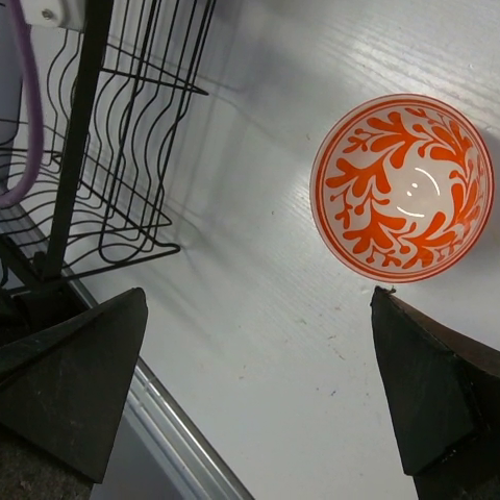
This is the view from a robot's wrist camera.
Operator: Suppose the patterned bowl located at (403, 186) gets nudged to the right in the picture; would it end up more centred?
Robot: No.
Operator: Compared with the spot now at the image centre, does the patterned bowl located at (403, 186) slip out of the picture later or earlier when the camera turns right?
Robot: Later.
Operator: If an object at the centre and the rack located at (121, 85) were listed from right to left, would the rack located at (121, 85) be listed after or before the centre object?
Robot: After.
